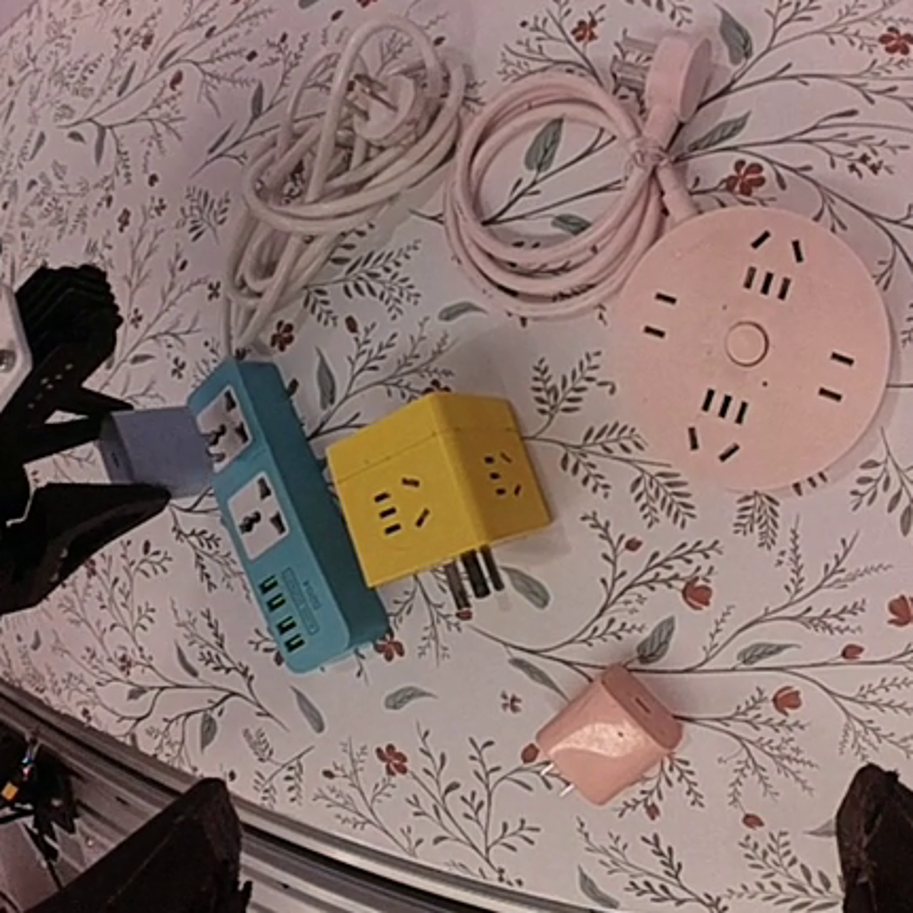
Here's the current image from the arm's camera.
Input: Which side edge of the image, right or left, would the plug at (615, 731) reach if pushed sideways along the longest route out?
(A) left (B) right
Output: (A)
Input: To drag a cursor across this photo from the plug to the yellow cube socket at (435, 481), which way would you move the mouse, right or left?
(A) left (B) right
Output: (A)
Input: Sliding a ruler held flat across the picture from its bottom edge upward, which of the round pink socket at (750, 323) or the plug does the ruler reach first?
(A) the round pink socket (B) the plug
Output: (B)
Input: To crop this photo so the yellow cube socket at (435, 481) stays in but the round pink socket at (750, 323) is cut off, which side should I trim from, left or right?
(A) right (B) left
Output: (A)
